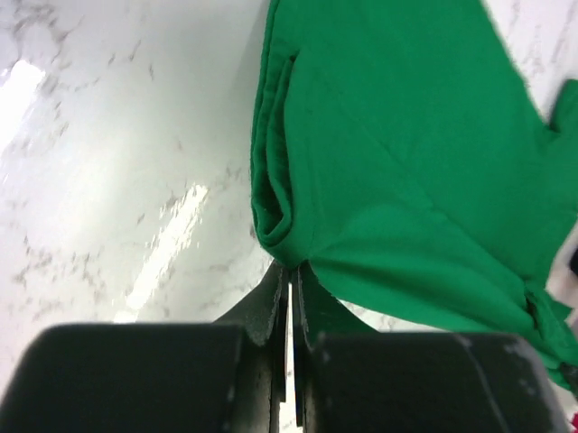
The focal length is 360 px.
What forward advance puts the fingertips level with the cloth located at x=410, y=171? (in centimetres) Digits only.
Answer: 17.3
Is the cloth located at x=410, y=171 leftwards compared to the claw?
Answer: No.
